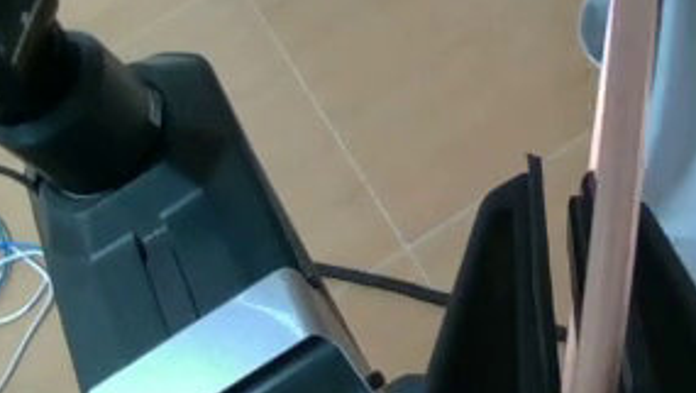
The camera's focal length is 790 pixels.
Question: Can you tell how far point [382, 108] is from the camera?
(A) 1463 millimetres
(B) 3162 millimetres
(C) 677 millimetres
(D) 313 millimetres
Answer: (A)

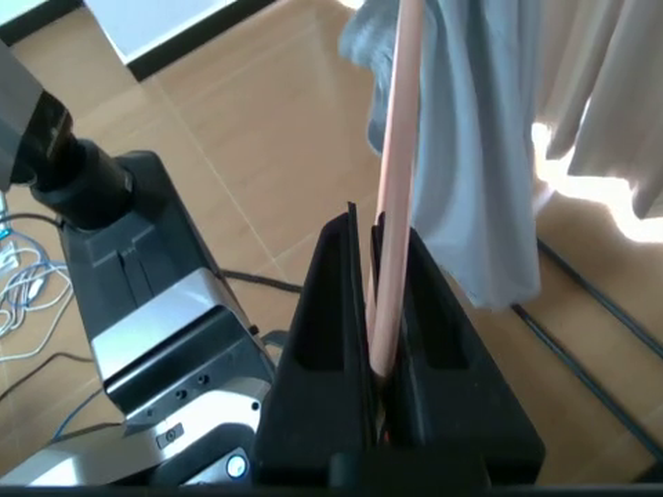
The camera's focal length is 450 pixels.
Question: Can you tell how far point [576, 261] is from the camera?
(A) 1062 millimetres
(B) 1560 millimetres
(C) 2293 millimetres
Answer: (A)

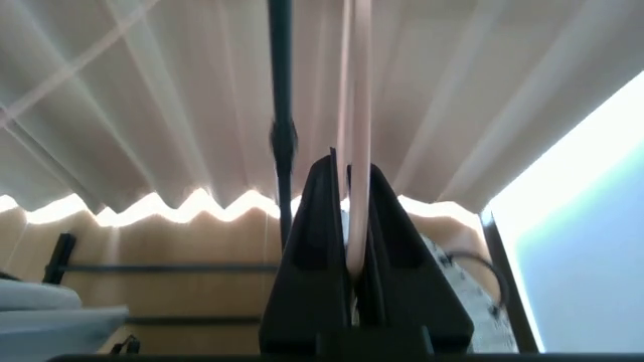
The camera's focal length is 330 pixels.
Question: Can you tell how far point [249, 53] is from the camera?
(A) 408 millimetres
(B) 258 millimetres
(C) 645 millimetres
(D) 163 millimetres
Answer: (C)

